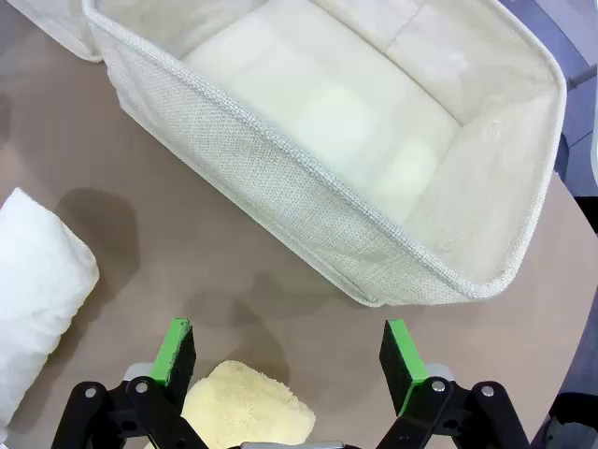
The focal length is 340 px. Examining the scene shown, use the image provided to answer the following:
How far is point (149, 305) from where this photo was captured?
0.23 metres

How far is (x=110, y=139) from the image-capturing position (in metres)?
0.23

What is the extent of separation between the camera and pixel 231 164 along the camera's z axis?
0.17 meters

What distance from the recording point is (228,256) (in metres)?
0.24

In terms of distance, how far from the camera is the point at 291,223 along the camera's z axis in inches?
7.76

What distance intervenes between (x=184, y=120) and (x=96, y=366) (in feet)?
0.62

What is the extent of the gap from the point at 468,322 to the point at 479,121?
18.3 cm

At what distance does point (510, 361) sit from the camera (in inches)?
10.91

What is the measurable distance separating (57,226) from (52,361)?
127mm

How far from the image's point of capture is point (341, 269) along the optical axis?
0.21m

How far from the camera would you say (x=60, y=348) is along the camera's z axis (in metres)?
0.20

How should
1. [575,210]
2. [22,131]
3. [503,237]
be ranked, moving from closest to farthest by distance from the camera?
1. [503,237]
2. [22,131]
3. [575,210]

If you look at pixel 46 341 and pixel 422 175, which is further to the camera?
pixel 422 175

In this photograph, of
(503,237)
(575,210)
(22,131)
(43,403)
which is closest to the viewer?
(503,237)

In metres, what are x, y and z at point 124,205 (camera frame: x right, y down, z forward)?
(-0.130, -0.019, 0.230)

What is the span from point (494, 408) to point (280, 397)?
0.12 meters

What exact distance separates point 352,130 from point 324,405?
0.724 ft

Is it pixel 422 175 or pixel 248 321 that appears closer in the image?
pixel 248 321

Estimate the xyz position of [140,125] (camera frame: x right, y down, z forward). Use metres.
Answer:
(-0.125, -0.082, 0.238)

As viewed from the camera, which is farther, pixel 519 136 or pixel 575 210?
pixel 575 210

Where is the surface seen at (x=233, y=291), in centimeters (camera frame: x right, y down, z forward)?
(-4.8, 4.3, 23.8)

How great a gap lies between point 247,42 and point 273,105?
6.7 cm

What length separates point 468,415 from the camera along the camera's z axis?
0.08 meters
